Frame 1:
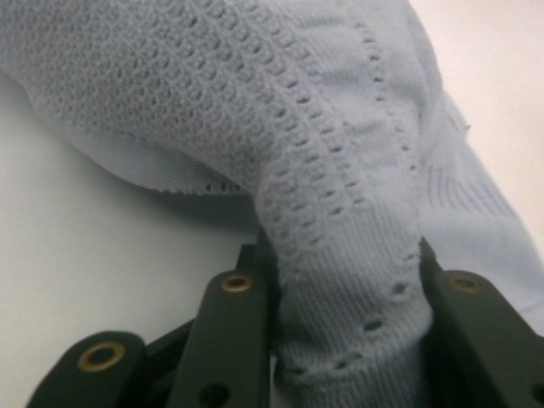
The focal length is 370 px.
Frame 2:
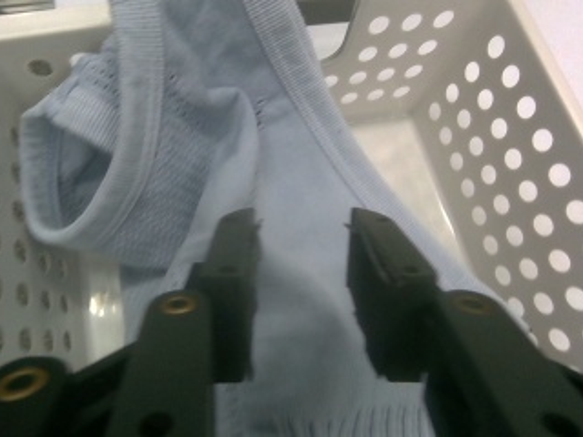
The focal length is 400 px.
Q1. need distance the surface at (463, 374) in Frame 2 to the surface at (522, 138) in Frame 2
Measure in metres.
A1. ~0.138 metres

